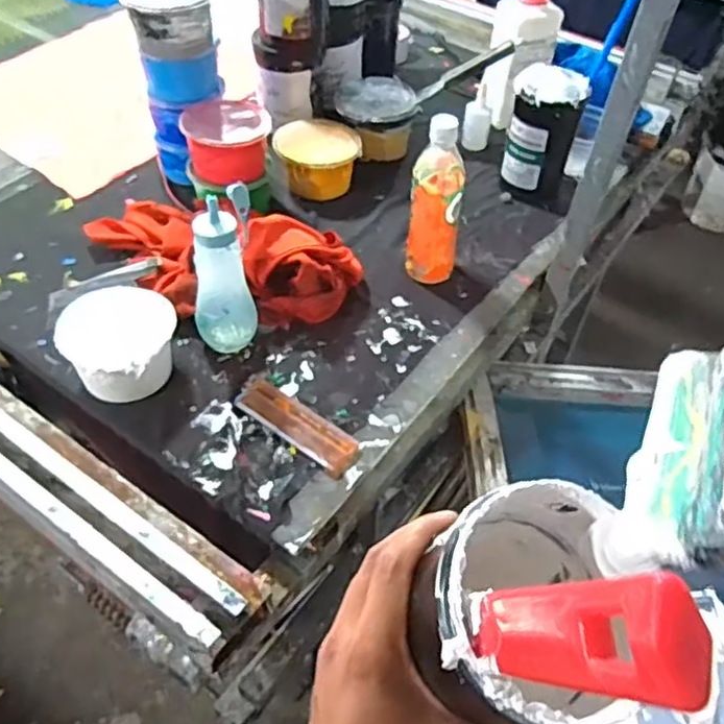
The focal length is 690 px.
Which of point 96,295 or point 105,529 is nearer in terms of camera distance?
point 105,529

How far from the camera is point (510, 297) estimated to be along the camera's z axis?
930mm

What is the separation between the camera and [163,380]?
2.537 feet

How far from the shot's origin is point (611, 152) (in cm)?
81.1

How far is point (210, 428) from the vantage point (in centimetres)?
74.0

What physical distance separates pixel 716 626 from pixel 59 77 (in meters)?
1.332

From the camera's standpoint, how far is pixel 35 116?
1.174m

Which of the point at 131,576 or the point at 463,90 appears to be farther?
the point at 463,90

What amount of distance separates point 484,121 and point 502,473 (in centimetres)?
61.6

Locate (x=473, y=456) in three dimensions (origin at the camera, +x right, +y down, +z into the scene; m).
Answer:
(0.138, 0.117, 0.853)

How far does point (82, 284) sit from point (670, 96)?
1172 mm

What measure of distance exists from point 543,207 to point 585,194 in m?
0.227

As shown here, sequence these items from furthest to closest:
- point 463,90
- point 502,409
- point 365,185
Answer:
point 463,90
point 365,185
point 502,409

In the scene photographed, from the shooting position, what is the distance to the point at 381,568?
33.0 centimetres

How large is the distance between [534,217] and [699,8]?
61.74 inches

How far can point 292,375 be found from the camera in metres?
0.802

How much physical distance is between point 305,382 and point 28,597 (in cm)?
107.8

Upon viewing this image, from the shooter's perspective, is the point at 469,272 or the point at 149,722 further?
the point at 149,722

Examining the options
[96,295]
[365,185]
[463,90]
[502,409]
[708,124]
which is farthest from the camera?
[708,124]

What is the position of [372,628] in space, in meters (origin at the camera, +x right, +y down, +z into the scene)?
(0.005, 0.122, 0.315)

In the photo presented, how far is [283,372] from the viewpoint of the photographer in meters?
0.800

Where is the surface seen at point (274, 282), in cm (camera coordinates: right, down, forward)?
(-10.7, -9.8, 85.1)

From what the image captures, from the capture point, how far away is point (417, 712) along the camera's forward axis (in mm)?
312
